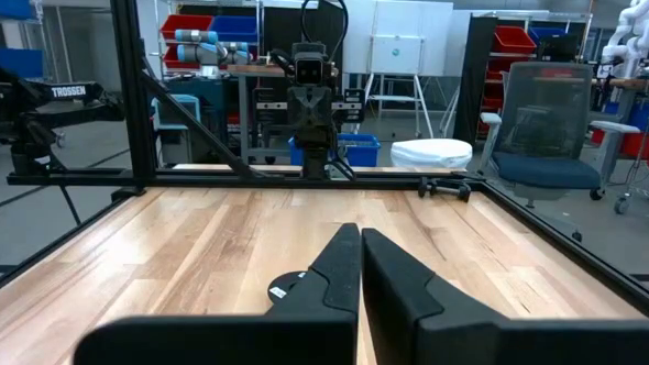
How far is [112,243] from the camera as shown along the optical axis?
514 millimetres

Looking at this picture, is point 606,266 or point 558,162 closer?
point 606,266

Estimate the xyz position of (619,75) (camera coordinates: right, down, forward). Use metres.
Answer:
(2.333, -0.847, 2.764)

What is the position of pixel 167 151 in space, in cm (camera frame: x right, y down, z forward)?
(-114.9, -23.0, 261.2)

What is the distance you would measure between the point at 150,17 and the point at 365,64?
2767mm

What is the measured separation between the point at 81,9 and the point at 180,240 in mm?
5856

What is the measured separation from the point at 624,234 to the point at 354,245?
9.827 feet

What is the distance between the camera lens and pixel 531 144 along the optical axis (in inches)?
86.71

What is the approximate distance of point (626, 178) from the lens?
2908mm

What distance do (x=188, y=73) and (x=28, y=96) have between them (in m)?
1.982

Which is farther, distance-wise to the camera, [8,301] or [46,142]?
[46,142]

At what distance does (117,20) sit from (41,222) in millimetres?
2214

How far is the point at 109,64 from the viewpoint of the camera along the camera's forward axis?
5.211 meters

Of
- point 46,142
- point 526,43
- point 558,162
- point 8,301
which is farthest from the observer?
point 526,43

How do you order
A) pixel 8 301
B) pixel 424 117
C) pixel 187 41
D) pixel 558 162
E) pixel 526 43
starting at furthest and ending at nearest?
1. pixel 424 117
2. pixel 526 43
3. pixel 187 41
4. pixel 558 162
5. pixel 8 301

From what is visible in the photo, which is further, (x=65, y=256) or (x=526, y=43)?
(x=526, y=43)

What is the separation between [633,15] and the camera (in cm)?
260.3

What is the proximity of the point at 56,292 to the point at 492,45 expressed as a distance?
4557 millimetres

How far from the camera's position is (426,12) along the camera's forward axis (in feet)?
14.780

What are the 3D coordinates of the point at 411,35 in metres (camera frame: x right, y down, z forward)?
(1.138, -1.912, 4.603)

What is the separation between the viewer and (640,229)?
2397mm

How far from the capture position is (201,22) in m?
3.494

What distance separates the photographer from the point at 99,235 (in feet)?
1.757
